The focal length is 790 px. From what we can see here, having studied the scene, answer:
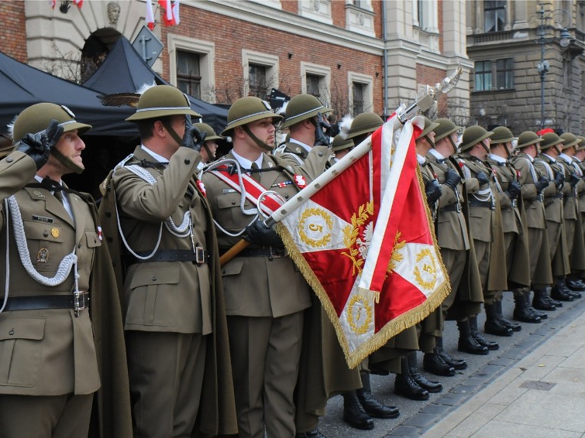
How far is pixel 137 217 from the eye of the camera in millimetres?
3900

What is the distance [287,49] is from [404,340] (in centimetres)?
1572

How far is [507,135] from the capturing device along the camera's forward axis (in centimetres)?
833

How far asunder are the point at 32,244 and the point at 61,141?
484mm

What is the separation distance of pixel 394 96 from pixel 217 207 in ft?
68.9

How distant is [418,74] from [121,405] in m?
23.7

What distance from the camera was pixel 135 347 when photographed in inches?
158

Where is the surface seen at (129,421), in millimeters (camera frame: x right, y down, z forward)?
(-777, 968, 3766)

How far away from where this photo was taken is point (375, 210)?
4.32 m

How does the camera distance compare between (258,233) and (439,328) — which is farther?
(439,328)

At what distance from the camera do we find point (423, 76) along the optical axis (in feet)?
86.7

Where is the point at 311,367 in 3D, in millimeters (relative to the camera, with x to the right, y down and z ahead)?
(115, 882, 4647)

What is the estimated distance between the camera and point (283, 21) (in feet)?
65.7

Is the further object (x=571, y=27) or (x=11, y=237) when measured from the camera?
(x=571, y=27)

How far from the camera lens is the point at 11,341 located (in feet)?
10.5

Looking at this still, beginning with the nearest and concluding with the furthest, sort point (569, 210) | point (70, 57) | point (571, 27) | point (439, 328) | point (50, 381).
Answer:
point (50, 381) → point (439, 328) → point (569, 210) → point (70, 57) → point (571, 27)

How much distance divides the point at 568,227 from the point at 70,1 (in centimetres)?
901

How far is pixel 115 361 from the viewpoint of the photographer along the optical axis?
376cm

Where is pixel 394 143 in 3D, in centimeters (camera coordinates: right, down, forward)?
(57, -42, 438)

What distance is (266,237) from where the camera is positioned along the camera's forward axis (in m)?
4.30

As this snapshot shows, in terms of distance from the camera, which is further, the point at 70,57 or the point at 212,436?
the point at 70,57

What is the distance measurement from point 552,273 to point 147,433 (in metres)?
6.90

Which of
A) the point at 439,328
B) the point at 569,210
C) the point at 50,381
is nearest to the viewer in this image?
the point at 50,381
